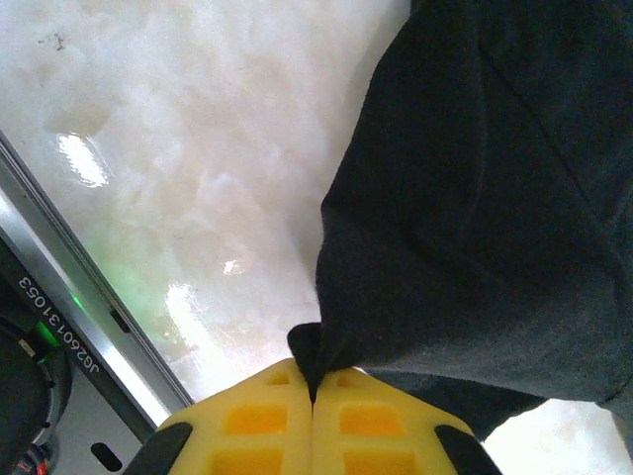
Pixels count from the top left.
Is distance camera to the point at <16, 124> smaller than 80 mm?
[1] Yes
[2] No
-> 2
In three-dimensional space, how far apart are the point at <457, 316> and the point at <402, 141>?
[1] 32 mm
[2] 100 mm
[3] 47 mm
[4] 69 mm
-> 4
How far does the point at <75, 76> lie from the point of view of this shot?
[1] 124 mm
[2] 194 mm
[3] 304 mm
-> 1
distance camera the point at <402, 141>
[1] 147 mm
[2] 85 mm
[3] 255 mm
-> 1
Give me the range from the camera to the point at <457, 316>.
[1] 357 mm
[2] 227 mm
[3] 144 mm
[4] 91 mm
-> 3
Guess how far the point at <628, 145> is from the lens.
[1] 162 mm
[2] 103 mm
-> 1
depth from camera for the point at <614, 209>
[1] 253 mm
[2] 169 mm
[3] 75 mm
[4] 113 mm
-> 2
